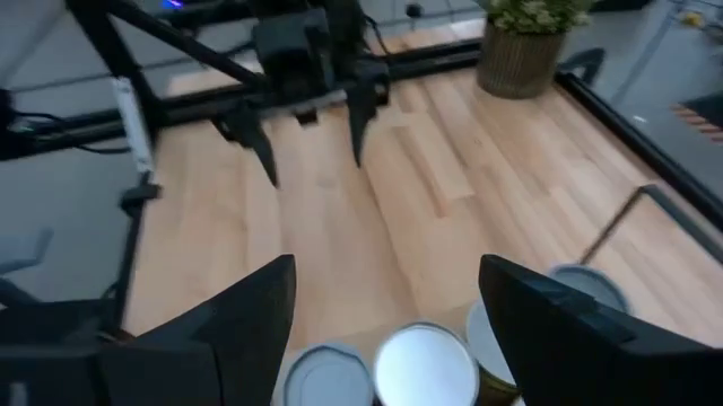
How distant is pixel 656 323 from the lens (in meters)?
0.38

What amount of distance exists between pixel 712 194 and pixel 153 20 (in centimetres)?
80.7

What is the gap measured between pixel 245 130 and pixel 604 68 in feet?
8.28

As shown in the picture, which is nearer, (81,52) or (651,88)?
(651,88)

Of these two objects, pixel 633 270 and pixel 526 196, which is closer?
pixel 633 270

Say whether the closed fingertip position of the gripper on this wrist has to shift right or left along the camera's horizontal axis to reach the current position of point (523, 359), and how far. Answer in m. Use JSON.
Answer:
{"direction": "right", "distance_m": 0.027}

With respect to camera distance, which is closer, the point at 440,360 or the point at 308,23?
the point at 440,360

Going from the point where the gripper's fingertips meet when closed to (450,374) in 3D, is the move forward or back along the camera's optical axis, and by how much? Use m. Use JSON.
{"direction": "forward", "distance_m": 0.124}

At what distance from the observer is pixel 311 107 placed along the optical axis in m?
0.37

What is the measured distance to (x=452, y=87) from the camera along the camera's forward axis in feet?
2.25

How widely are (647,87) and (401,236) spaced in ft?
7.58

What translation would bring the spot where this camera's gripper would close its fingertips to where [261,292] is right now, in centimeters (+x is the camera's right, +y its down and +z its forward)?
(-3.1, 0.0, -3.1)

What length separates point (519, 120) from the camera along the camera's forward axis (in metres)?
0.61

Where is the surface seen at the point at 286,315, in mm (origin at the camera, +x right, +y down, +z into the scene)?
(-19, 28, 94)

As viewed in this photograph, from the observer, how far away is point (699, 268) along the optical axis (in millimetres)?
419

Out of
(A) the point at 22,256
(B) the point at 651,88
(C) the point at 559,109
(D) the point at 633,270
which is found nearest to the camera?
(D) the point at 633,270

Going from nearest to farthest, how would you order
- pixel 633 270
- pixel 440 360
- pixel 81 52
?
pixel 440 360, pixel 633 270, pixel 81 52

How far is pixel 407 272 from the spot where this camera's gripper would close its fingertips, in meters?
0.34

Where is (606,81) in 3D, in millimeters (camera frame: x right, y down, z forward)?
(1422, -717, 2089)

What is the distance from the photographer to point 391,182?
1.772 ft

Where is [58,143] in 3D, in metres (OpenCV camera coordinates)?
(-0.543, -0.113, 0.654)

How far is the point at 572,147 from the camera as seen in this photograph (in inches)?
22.03

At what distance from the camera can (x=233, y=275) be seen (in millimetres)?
457

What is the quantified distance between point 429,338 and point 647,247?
360mm

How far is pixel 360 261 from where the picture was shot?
18.00 inches

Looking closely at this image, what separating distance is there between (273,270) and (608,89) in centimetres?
250.5

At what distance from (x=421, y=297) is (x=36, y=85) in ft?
9.42
